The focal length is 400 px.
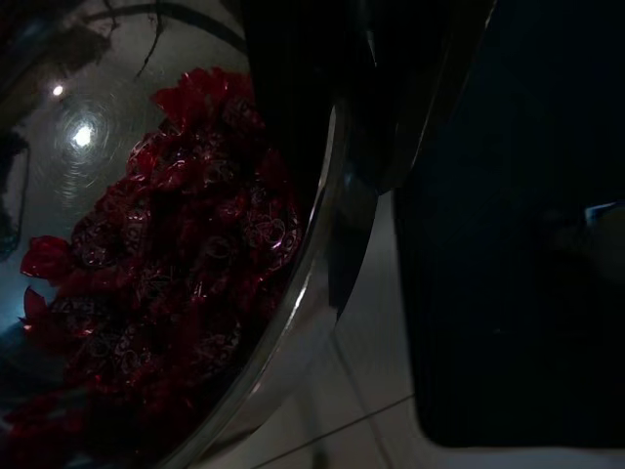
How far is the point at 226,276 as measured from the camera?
0.129 m

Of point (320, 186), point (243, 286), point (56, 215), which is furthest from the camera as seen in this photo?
point (56, 215)

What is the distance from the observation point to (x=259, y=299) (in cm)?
12.0

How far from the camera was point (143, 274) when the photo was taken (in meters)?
0.136

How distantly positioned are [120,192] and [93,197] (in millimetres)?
22

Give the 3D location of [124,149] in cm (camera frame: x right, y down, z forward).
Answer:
(-7.8, -3.3, 16.2)

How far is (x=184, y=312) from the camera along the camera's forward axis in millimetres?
131

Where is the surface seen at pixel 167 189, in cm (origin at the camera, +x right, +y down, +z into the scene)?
(-4.9, -1.4, 13.4)

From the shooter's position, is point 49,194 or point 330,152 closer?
point 330,152

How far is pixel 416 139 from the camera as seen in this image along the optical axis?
0.244 ft

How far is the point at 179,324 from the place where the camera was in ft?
0.432

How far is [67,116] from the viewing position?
0.183 meters

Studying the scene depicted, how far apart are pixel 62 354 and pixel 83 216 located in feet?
0.185

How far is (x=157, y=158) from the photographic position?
14.7 centimetres

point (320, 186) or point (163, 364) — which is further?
point (163, 364)

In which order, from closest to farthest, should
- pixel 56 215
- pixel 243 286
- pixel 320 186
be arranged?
1. pixel 320 186
2. pixel 243 286
3. pixel 56 215

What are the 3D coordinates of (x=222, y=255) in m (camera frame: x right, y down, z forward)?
(-0.030, 0.008, 0.130)

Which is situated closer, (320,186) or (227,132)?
(320,186)

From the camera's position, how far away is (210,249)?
0.131 m

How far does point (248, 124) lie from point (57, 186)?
0.331ft

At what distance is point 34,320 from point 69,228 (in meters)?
0.042

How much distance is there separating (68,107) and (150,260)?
101 mm

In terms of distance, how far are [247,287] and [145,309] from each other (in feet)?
0.129
